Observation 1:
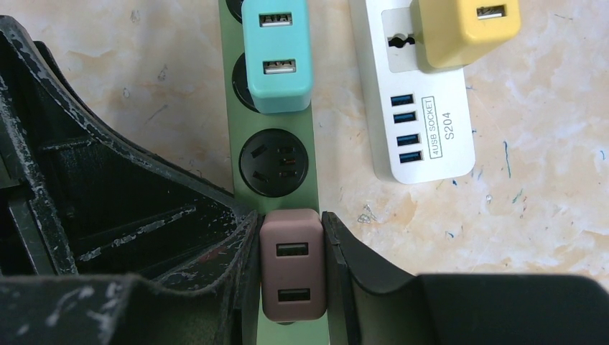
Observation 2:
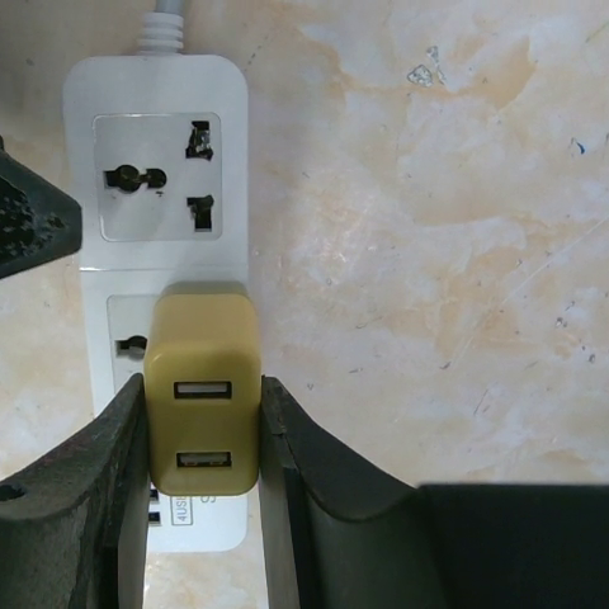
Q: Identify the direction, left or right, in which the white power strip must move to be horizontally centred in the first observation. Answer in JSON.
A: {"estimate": "left"}
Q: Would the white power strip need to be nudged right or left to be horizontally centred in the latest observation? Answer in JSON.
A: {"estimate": "right"}
